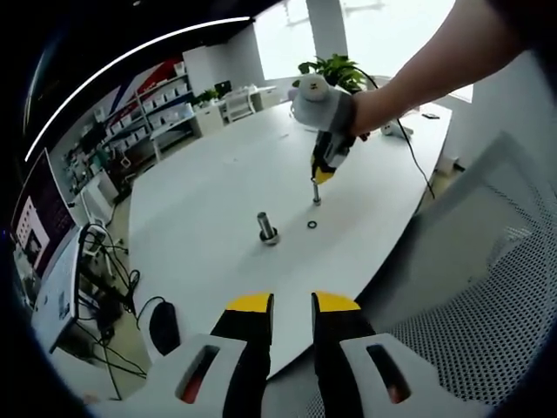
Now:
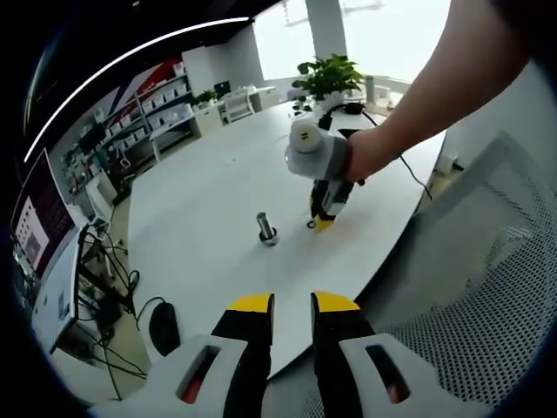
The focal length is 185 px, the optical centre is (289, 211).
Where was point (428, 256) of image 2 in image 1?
[429, 256]
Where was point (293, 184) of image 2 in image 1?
[294, 180]
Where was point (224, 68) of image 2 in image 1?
[225, 67]
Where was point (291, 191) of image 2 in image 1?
[292, 188]
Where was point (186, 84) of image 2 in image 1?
[187, 84]
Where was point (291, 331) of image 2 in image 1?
[292, 331]
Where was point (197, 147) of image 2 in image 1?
[198, 146]
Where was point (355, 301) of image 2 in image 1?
[356, 301]
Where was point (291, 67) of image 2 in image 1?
[291, 67]
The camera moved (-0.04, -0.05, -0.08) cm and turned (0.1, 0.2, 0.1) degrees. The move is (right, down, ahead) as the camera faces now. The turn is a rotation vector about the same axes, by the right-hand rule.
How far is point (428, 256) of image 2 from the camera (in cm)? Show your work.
In image 1: (429, 256)
Lens distortion: too large to triangulate
Depth by eye: about 25.5 cm
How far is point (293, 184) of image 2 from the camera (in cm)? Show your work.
In image 1: (294, 180)
Lens distortion: small
Corrected for the turn = (294, 180) rotated by (-0.1, -0.2, -0.1) degrees = (293, 180)
Shift in y = 180 - 184 = -4 px, too small to triangulate
Depth by eye: about 48.0 cm
